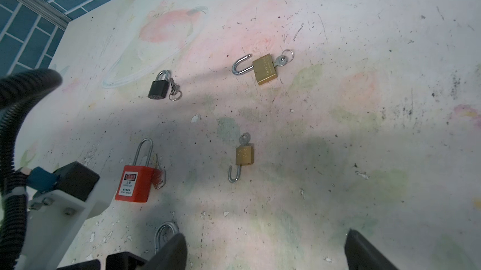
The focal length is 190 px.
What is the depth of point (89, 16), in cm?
56.5
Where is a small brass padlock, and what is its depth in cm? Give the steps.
Pixel: (263, 66)
Edge pixels: (262, 56), (265, 82)
Span in the image = sqrt((265 - 262)^2 + (82 - 56)^2) = 26 px
Physical span: about 3.6 cm
Depth = focal length * physical span / span in the image = 190 * 3.6 / 26 = 26.3 cm
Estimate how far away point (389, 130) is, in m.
0.187
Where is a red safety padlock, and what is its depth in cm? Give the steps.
Pixel: (135, 184)
Edge pixels: (126, 165), (152, 179)
Span in the image = sqrt((152 - 126)^2 + (179 - 165)^2) = 30 px
Physical span: about 4.3 cm
Depth = focal length * physical span / span in the image = 190 * 4.3 / 30 = 27.2 cm
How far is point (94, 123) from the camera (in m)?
0.377
